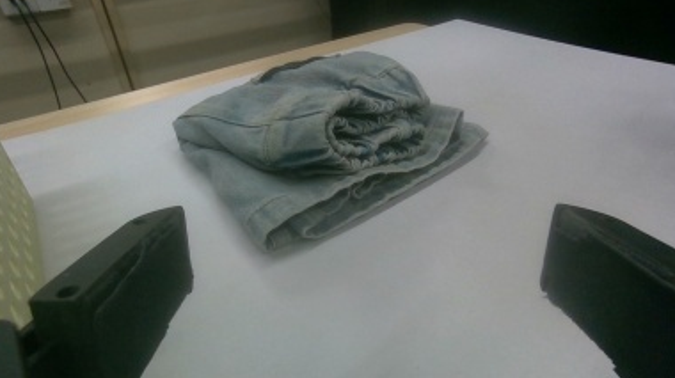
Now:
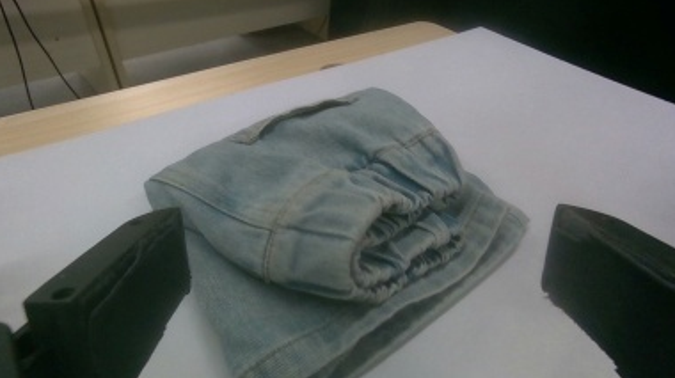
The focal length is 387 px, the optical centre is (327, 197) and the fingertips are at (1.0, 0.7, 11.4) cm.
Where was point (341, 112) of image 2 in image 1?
[325, 62]
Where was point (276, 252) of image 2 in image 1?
[272, 136]
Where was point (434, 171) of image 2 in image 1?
[399, 91]
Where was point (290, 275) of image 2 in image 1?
[283, 150]
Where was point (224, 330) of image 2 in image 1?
[236, 194]
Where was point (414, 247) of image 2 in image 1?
[382, 135]
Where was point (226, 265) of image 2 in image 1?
[237, 161]
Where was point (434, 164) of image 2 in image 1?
[400, 88]
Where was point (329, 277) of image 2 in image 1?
[310, 140]
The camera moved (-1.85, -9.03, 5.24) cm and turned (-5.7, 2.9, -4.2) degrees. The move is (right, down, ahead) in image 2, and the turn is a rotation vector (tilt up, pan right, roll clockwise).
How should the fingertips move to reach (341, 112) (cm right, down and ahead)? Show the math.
In image 1: (325, 62)
Lens distortion: small
Without the rotation = (325, 62) rotated by (5.7, -2.9, 4.2) degrees = (317, 16)
Shift in y = 16 − 112 = -96 px
Pixels from centre = 16 − 197 = -181 px
Depth = (focal length × move down − pixels from centre × move ahead) / shift = (387 × (-9.03) − (-181) × 5.24) / (-96) = (-3494.61 − (-948.44)) / (-96) = -2546.17 / (-96) = 26.5 cm
Right of the camera = (x − centre x) × depth / focal length = (341 − 327) × 26.5 / 387 = 1.0 cm
Down from the camera = (y − centre y) × depth / focal length = (112 − 197) × 26.5 / 387 = -5.8 cm
Offset = (right, down, depth) − fingertips = (1.0, -5.8, 26.5) − (1.0, 0.7, 11.4) = (0.0, -6.5, 15.1) cm
If I closed now, would that point be between the fingertips? no
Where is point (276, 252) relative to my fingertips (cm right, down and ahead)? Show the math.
In image 1: (272, 136)
Lens distortion: small
Without the rotation = (272, 136) rotated by (5.7, -2.9, 4.2) degrees = (257, 90)
Shift in y = 90 − 252 = -162 px
Pixels from centre = 90 − 197 = -107 px
Depth = (focal length × move down − pixels from centre × move ahead) / shift = (387 × (-9.03) − (-107) × 5.24) / (-162) = (-3494.61 − (-560.68)) / (-162) = -2933.93 / (-162) = 18.1 cm
Right of the camera = (x − centre x) × depth / focal length = (276 − 327) × 18.1 / 387 = -2.4 cm
Down from the camera = (y − centre y) × depth / focal length = (252 − 197) × 18.1 / 387 = 2.6 cm
Offset = (right, down, depth) − fingertips = (-2.4, 2.6, 18.1) − (1.0, 0.7, 11.4) = (-3.4, 1.9, 6.7) cm
If I closed now, would that point be between the fingertips? no
